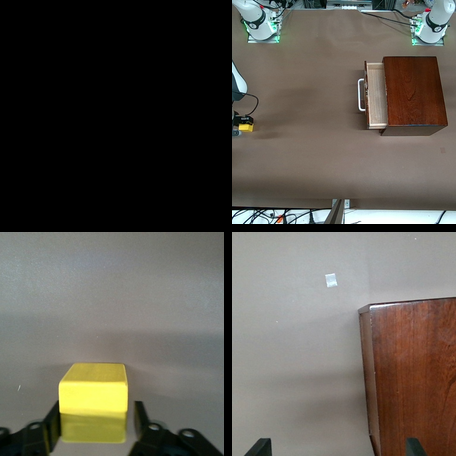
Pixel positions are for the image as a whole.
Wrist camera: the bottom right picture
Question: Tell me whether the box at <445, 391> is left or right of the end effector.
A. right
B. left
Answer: A. right

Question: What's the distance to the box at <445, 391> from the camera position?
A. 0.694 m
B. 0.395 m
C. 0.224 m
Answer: B. 0.395 m

